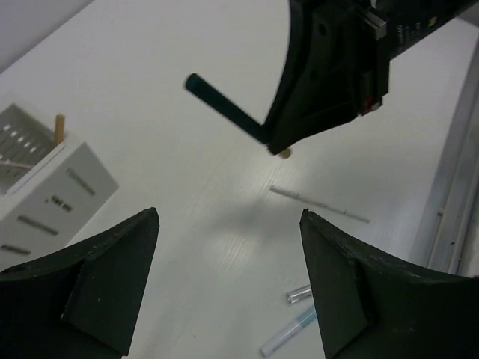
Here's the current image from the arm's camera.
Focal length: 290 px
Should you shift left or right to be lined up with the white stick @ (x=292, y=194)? right
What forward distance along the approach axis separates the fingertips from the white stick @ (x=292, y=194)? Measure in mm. 180 mm
